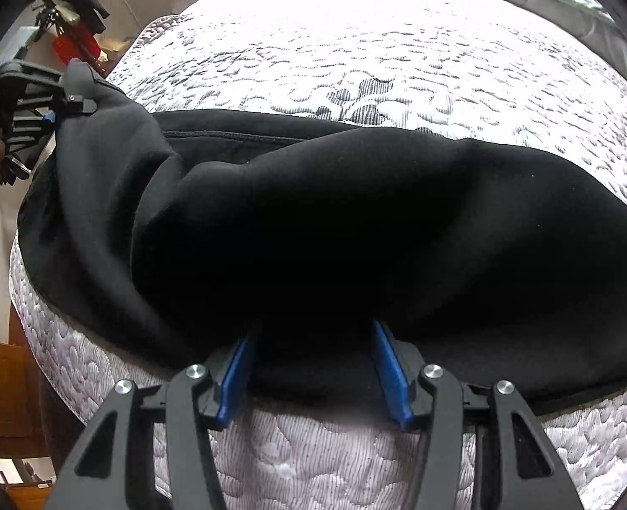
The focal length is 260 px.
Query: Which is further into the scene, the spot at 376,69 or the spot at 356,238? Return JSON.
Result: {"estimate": "spot at 376,69"}
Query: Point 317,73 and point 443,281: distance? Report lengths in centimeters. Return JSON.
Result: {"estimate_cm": 19}
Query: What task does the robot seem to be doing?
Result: It seems to be handling a piece of black fabric, perhaps to fold or spread it out.
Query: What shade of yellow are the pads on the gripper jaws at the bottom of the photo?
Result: They are blue, not yellow
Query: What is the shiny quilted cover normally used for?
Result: Covering and protecting a surface
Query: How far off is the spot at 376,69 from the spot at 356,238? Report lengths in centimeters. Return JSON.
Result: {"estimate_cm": 16}
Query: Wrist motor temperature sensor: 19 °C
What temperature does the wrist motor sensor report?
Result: 19 °C
